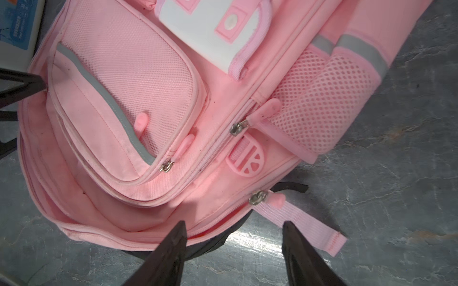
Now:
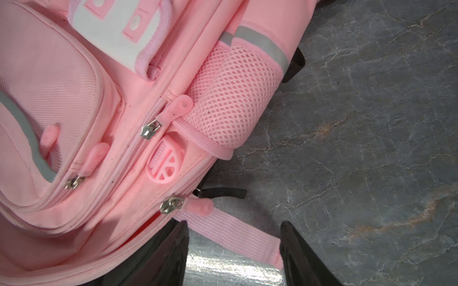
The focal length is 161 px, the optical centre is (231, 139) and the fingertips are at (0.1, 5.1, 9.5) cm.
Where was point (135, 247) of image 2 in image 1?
[223, 228]
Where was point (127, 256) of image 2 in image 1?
[216, 234]
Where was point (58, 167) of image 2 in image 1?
[154, 152]
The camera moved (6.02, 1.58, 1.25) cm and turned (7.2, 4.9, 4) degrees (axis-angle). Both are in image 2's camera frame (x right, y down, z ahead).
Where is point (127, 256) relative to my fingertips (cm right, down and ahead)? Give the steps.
Match in image 1: (216, 234)
Lens distortion: small
With the camera's turn undone = (216, 234) rotated by (-7.2, -4.9, -4) degrees = (208, 266)
Disparity in x = 208 − 127 = 81 px
Pixels from centre = 208 − 231 = -23 px
Depth = (focal length × move right − pixels from centre × move ahead) / disparity = (161 × 6.02 − (-23) × 1.25) / 81 = (969.22 − (-28.75)) / 81 = 997.97 / 81 = 12.3 cm
Right of the camera ≈ -8.0 cm
Down from the camera ≈ 8.3 cm
From the fingertips = (right, down, depth) − fingertips = (-8.0, 8.3, 12.3) − (0.1, 5.1, 9.5) = (-8.1, 3.2, 2.8) cm
Between the fingers? no
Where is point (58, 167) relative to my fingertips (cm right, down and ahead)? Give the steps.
Match in image 1: (154, 152)
Lens distortion: small
With the camera's turn undone = (154, 152) rotated by (-7.2, -4.9, -4) degrees = (136, 180)
Disparity in x = 136 − 58 = 78 px
Pixels from centre = 136 − 231 = -95 px
Depth = (focal length × move right − pixels from centre × move ahead) / disparity = (161 × 6.02 − (-95) × 1.25) / 78 = (969.22 − (-118.75)) / 78 = 1087.97 / 78 = 13.9 cm
Right of the camera = (x − centre x) × depth / focal length = (58 − 231) × 13.9 / 161 = -14.9 cm
Down from the camera = (y − centre y) × depth / focal length = (167 − 139) × 13.9 / 161 = 2.4 cm
From the fingertips = (right, down, depth) − fingertips = (-14.9, 2.4, 13.9) − (0.1, 5.1, 9.5) = (-15.0, -2.7, 4.4) cm
Between the fingers? no
